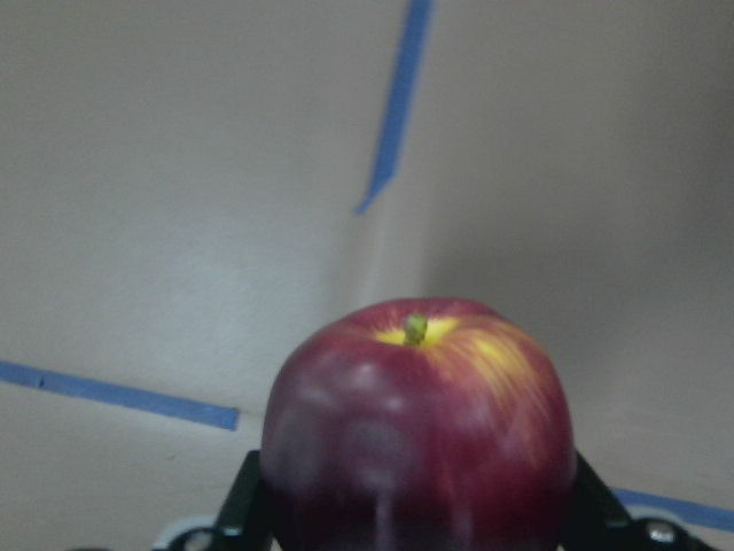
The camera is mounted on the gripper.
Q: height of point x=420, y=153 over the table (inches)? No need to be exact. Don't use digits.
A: zero inches
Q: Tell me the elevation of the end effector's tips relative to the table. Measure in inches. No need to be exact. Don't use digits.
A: three inches
